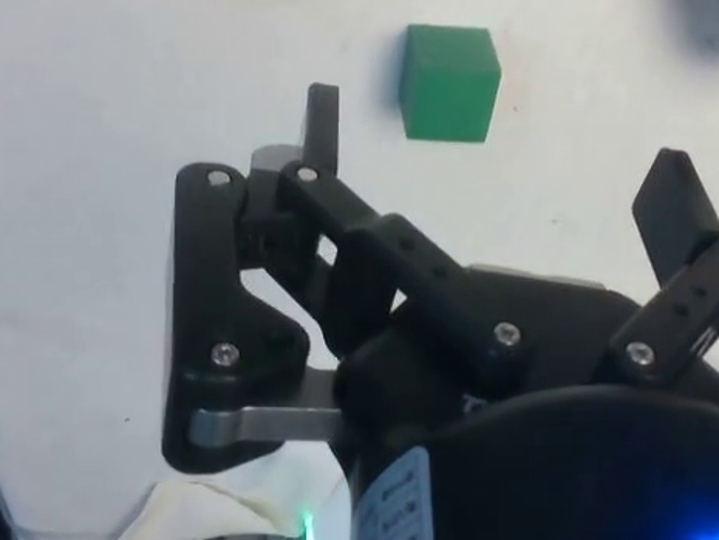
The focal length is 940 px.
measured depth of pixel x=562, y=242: 694 mm
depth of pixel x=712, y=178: 663 mm
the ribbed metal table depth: No ribbed metal table in view
